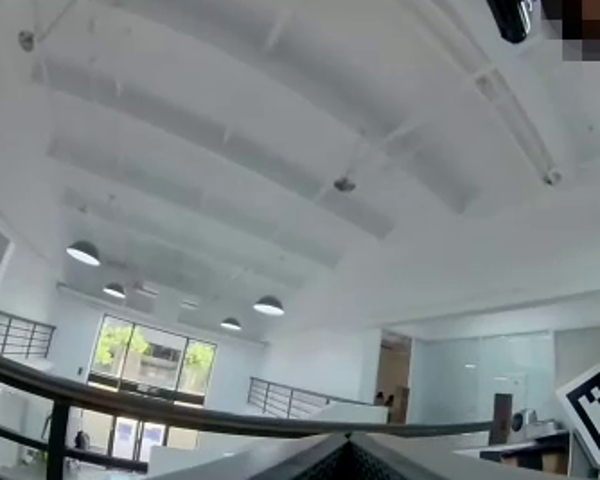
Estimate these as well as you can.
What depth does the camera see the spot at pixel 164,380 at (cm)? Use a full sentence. The distance between the camera and the spot at pixel 164,380 comes out to 651 cm.
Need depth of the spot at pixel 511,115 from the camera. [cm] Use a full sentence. The distance between the camera and the spot at pixel 511,115 comes out to 192 cm.
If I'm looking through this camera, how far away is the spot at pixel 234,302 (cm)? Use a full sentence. The range from the camera to the spot at pixel 234,302 is 742 cm.
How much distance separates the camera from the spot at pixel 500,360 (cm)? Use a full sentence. The spot at pixel 500,360 has a depth from the camera of 354 cm.
